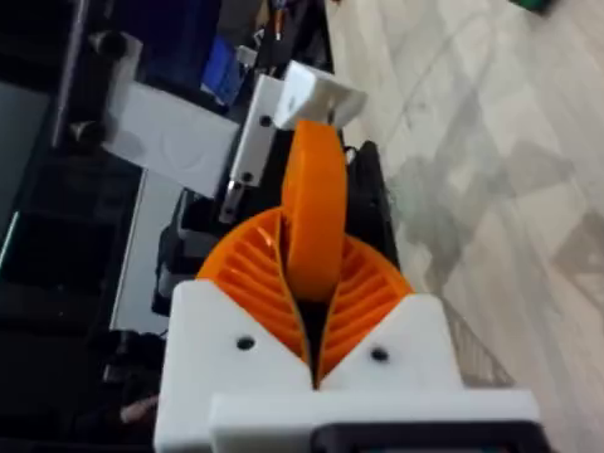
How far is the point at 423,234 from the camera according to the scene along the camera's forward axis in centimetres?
43.0

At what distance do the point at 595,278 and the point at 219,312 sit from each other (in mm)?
228

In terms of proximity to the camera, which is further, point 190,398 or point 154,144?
point 154,144

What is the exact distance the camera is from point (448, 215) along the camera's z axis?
40.1 centimetres

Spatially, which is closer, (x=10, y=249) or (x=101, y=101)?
(x=101, y=101)

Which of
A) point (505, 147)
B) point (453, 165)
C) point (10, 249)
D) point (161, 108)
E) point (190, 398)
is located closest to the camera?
point (190, 398)

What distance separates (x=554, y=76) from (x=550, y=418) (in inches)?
9.06

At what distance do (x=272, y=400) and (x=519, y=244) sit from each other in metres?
0.27

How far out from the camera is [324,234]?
0.17m

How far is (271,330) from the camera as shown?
0.15 meters

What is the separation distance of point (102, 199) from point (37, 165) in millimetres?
439

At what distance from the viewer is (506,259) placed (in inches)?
12.97

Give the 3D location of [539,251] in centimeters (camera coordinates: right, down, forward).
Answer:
(15.9, 1.7, 30.5)

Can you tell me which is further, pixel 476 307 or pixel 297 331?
pixel 476 307

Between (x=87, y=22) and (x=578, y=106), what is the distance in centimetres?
32.9

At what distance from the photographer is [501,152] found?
0.36 m

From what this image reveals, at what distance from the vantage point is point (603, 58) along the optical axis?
0.941ft

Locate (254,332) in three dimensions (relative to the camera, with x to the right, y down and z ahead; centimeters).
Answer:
(-1.5, 3.3, 14.6)

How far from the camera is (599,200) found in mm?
271

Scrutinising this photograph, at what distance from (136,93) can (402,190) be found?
0.28 metres

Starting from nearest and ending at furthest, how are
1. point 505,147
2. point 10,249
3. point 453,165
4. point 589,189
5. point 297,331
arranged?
point 297,331
point 589,189
point 505,147
point 453,165
point 10,249

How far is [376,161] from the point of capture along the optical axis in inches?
19.24

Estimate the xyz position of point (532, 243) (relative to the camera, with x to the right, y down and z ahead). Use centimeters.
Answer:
(15.8, 1.2, 31.1)
